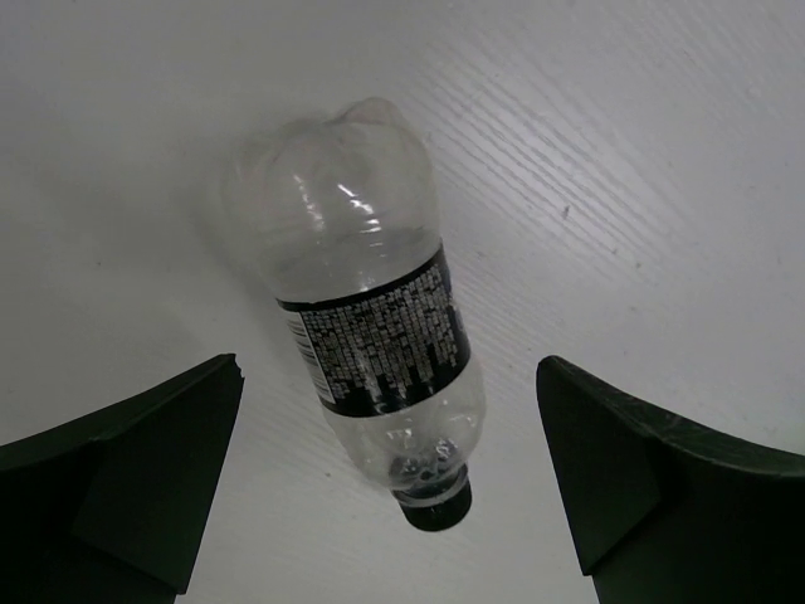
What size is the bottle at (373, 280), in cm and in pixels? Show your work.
True span ~ 14.7 cm
Edges: (297, 121), (467, 474)
Span in pixels = sqrt((467 - 297)**2 + (474 - 121)**2) = 392 px
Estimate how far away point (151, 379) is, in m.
0.190
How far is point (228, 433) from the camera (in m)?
0.141
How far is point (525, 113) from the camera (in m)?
0.190
